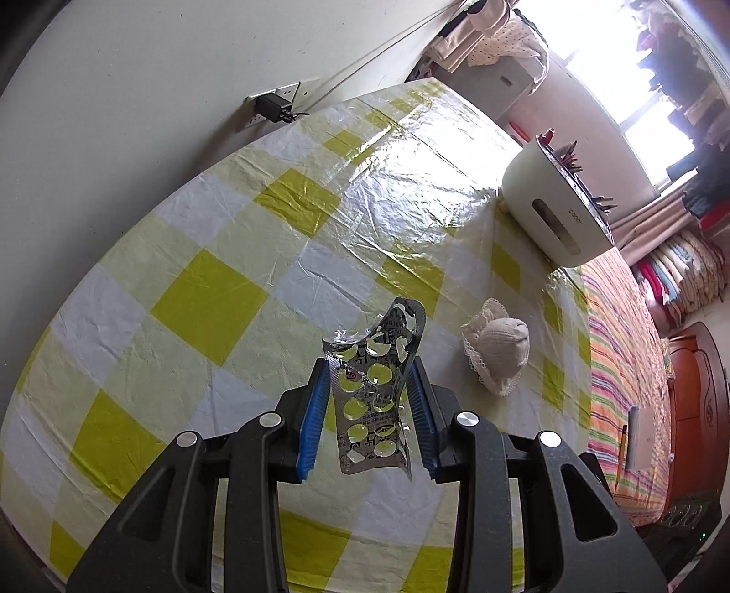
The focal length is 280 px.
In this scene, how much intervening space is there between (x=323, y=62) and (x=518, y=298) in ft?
2.230

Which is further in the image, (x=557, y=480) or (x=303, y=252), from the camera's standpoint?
(x=303, y=252)

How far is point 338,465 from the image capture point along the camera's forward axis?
0.476 ft

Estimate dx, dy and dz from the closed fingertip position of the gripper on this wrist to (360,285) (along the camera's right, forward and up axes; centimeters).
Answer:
(-0.4, 7.5, 4.5)

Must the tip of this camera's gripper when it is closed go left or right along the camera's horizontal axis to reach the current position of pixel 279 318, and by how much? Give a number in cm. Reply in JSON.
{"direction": "left", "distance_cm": 5.3}

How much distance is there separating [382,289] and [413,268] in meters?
0.042

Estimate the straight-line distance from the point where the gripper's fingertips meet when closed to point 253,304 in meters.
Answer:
0.083

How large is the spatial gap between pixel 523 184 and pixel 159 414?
1.491ft

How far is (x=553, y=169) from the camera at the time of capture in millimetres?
284

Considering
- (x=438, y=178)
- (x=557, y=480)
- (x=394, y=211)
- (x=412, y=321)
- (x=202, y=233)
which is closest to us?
(x=557, y=480)

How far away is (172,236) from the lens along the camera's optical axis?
0.501 ft

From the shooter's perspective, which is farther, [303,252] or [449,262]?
[449,262]

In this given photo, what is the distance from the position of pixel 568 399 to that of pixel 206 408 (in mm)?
389

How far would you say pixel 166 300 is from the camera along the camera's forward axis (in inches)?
5.42

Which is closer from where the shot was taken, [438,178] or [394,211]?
[394,211]

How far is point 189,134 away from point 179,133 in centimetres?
2.5

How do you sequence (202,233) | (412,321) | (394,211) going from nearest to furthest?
(412,321)
(202,233)
(394,211)

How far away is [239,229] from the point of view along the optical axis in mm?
179

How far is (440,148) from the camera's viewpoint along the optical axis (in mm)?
380

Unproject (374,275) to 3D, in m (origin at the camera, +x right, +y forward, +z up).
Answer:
(0.006, 0.216, 0.019)

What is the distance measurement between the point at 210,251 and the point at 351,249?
0.347ft

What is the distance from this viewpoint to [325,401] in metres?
0.099

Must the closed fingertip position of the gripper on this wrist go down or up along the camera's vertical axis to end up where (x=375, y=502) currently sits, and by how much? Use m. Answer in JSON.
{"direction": "down", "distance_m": 0.092}

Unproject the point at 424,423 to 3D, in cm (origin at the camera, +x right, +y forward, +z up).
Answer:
(1.8, 8.2, -3.9)

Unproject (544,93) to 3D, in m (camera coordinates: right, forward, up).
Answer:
(1.463, 1.477, 1.689)

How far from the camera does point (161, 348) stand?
126 millimetres

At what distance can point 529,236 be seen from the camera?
1.296 ft
